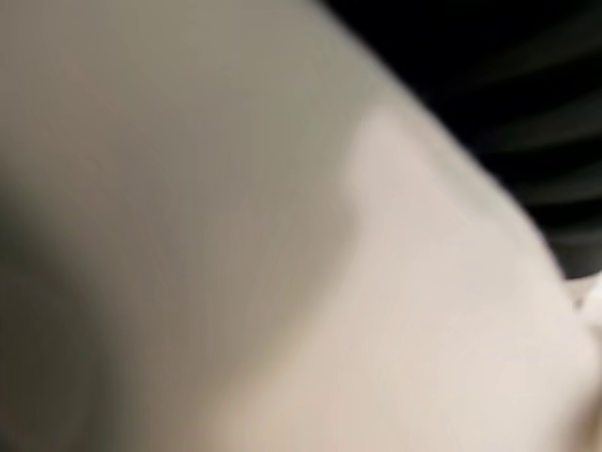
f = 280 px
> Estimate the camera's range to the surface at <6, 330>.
About 5.0 in
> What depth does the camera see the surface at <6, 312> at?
About 4.9 in
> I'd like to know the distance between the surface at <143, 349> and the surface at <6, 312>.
About 2.5 in
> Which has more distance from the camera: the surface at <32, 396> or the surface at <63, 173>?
The surface at <32, 396>
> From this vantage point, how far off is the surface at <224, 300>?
About 5.2 in
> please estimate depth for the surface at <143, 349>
About 5.0 in
